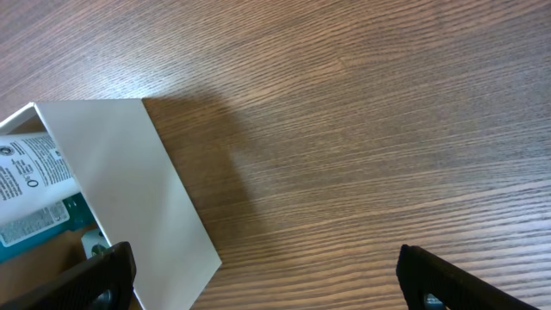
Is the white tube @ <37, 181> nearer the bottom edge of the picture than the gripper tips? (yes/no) No.
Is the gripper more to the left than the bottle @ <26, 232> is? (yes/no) No.
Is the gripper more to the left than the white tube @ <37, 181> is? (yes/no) No.
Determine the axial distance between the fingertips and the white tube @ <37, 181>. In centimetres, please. About 8.7 cm along the axis.
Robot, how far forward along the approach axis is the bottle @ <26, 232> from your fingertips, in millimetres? 113 mm ahead.
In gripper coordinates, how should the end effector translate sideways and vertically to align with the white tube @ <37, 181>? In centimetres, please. You'd move 15.7 cm left and 2.2 cm down.
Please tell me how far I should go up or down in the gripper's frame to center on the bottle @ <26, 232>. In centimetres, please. Shift 8.7 cm down.
